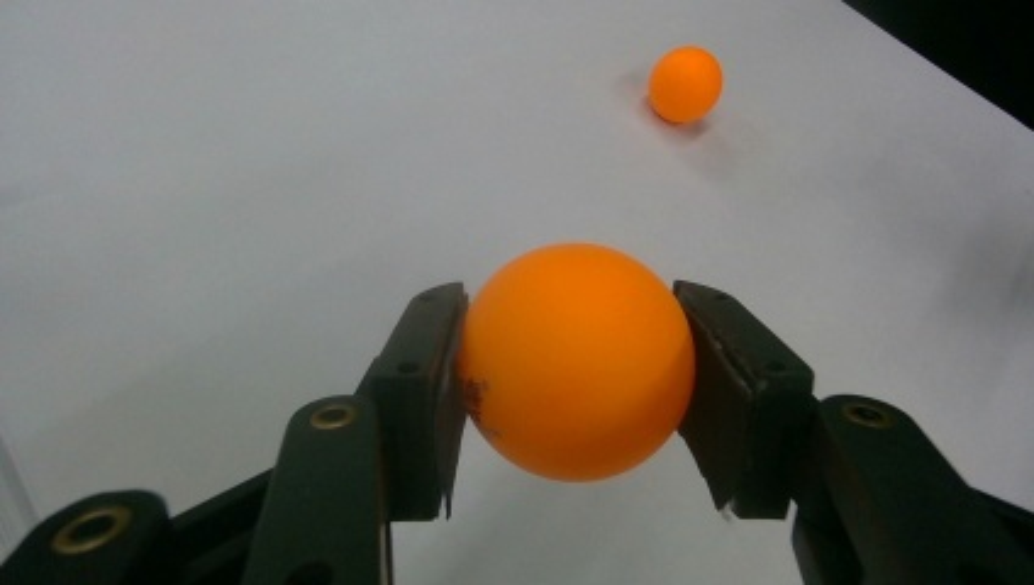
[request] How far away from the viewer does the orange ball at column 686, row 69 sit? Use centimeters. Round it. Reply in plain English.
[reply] About 28 centimeters.
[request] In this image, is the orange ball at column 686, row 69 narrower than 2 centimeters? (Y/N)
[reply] N.
